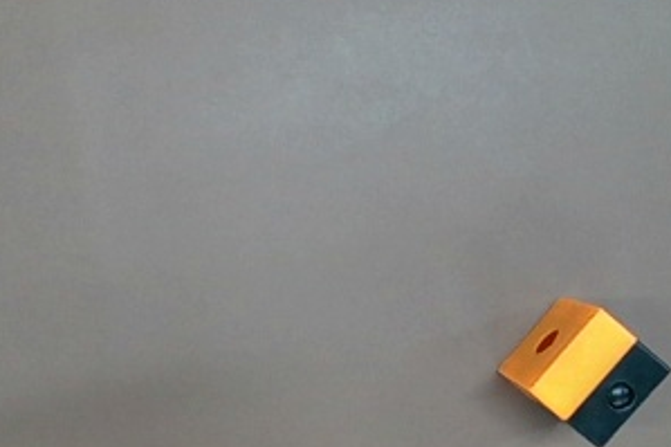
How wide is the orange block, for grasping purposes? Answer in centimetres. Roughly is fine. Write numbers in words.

Seven centimetres.

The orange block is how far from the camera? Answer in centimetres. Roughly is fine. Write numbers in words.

Fifty-seven centimetres.

